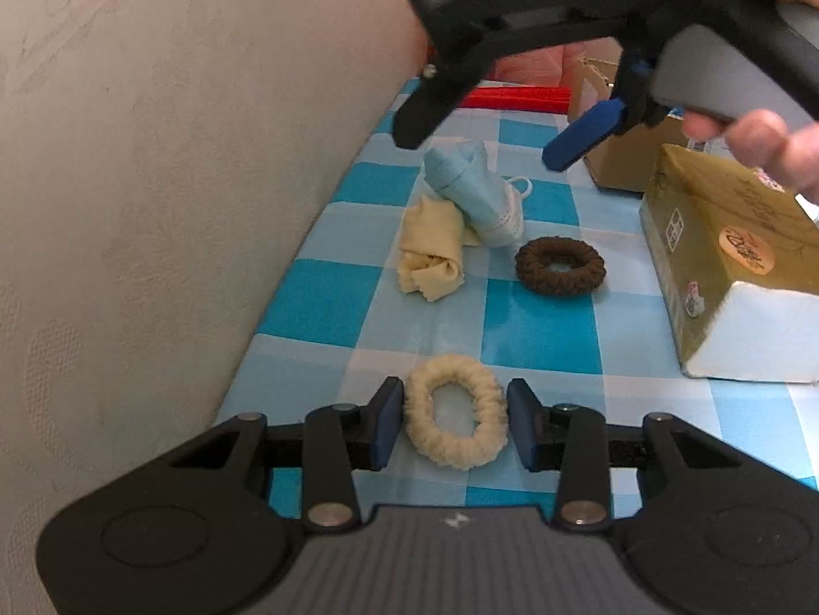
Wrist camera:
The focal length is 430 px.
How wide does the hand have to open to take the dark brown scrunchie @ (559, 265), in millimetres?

48 millimetres

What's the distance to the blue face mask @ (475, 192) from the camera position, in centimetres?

19.6 centimetres

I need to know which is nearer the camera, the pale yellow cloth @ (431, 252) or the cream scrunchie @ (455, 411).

the cream scrunchie

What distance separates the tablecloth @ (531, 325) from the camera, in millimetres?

201 millimetres

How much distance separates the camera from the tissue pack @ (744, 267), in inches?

5.8 inches

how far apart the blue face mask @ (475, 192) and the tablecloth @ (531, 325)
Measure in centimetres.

6.8 centimetres

